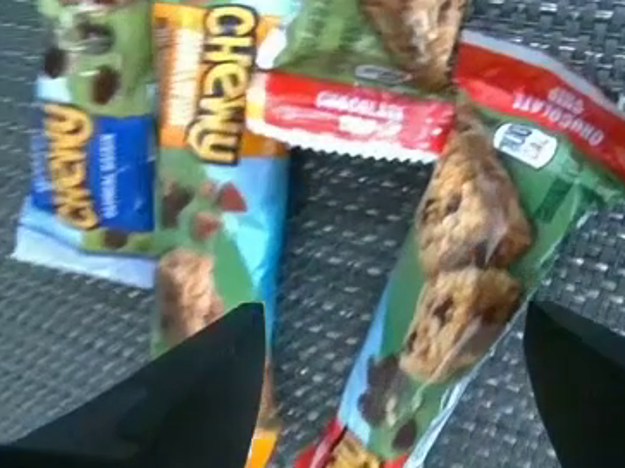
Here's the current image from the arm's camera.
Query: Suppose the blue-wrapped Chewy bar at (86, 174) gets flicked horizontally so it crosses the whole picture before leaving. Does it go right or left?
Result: right
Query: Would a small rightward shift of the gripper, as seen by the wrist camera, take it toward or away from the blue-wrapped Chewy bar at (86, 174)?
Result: away from
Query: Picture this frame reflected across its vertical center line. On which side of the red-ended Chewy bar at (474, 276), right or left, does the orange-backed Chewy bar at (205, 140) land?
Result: right
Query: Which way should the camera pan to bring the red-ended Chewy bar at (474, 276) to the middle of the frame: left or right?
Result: right
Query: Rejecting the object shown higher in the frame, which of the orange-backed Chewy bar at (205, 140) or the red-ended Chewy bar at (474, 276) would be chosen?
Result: the red-ended Chewy bar
